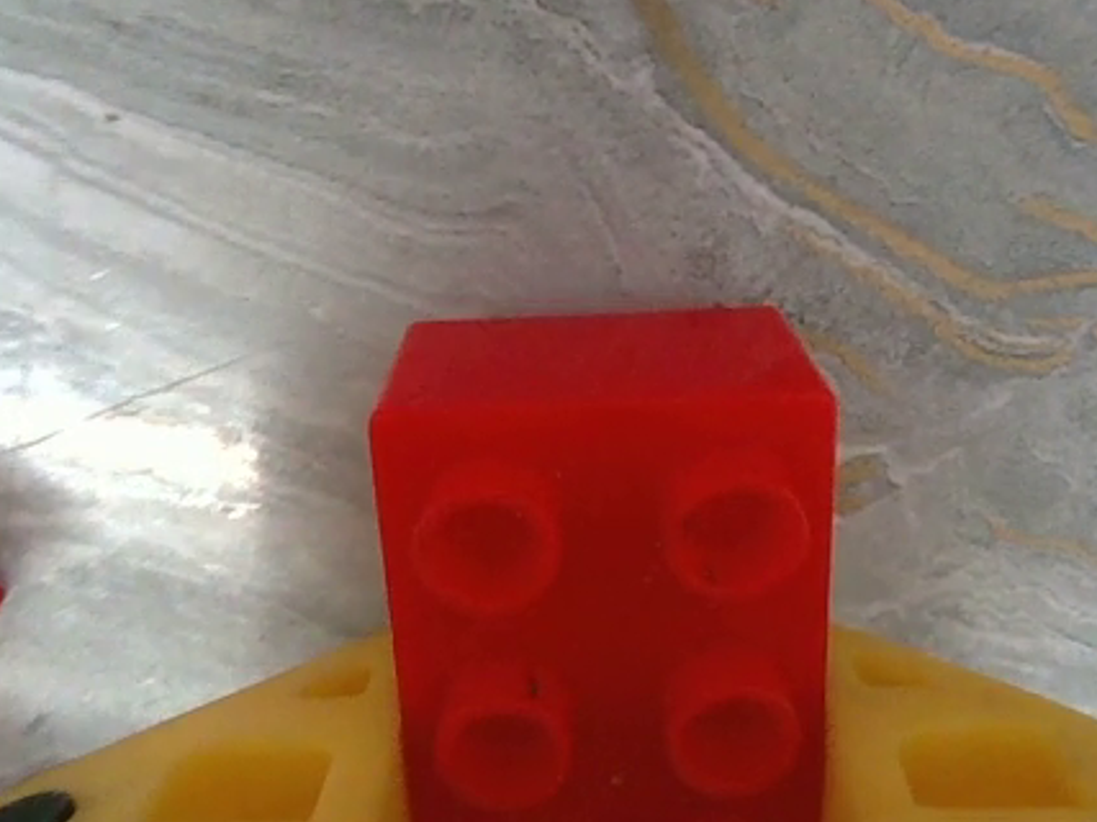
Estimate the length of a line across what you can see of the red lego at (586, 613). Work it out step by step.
True span ≈ 3.1 cm
Endpoints: (391, 613), (825, 613)
Span in pixels = 825 − 391 = 434 px
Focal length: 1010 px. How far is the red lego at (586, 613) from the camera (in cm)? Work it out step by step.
Depth = focal length × true span ÷ span in pixels = 1010 × 3.1 ÷ 434 = 7.2 cm
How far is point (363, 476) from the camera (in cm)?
9.2
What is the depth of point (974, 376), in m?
0.094
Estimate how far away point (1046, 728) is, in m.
0.070
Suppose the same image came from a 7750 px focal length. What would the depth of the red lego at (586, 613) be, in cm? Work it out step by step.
Depth = focal length × true span ÷ span in pixels = 7750 × 3.1 ÷ 434 = 55.4 cm
